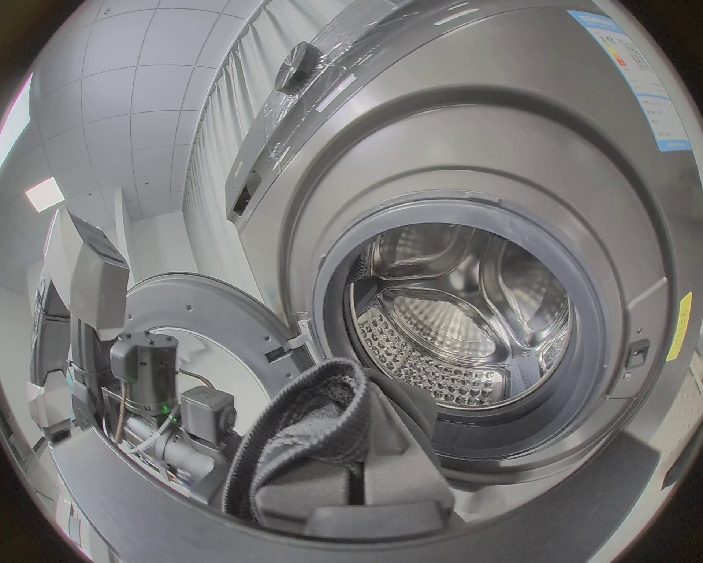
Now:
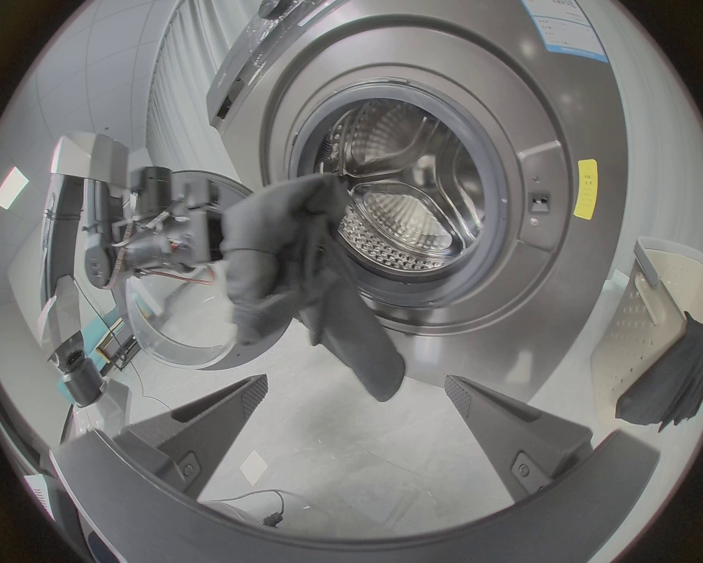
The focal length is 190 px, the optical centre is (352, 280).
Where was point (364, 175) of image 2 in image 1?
[395, 278]
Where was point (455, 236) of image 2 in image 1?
[499, 343]
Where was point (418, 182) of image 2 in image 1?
[456, 287]
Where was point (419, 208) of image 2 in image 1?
[458, 315]
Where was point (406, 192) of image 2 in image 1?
[444, 299]
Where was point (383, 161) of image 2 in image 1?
[418, 264]
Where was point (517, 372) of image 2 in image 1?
out of view
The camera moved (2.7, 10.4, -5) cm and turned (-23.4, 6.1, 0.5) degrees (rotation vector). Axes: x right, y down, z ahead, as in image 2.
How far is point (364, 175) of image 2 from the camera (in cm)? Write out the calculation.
In image 1: (395, 278)
Lens distortion: too large to triangulate
Estimated depth ≈ 52.9 cm
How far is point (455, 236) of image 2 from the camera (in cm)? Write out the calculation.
In image 1: (499, 343)
Lens distortion: too large to triangulate
Estimated depth ≈ 49.6 cm
